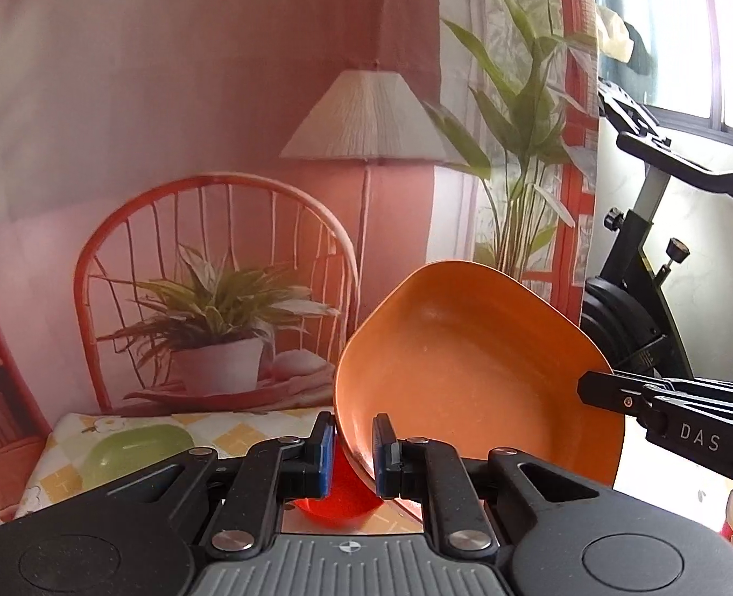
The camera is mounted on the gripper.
distance the exercise bike at (643, 307) to the green plate at (138, 447) (mm): 977
distant one of the orange plate at (472, 387), pixel (653, 340): pixel (653, 340)
pixel (108, 403) ↔ the orange plate at (472, 387) distance (mm): 582
farther from viewpoint the green plate at (138, 447) vs the exercise bike at (643, 307): exercise bike
greater camera distance (pixel (366, 396), pixel (108, 403)): pixel (108, 403)
pixel (206, 373) z-depth (mm): 576
pixel (382, 135) depth from viewpoint (mm): 517
depth at pixel (668, 443) (mm): 125
